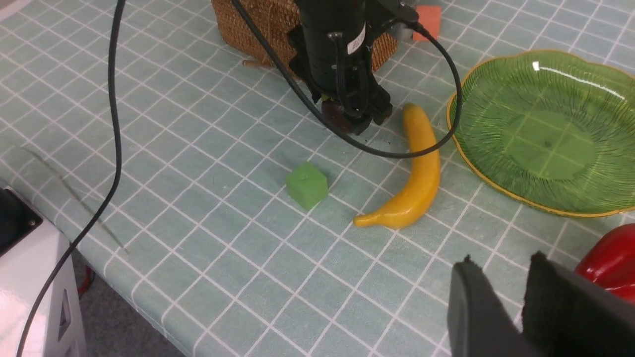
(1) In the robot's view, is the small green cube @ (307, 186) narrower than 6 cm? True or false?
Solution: true
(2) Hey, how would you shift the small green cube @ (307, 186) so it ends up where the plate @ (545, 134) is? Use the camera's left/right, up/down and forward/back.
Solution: right 29.4 cm, up 6.5 cm and forward 5.9 cm
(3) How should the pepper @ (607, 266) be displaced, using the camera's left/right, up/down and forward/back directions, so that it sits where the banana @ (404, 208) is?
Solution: left 16.8 cm, up 4.7 cm and forward 7.7 cm
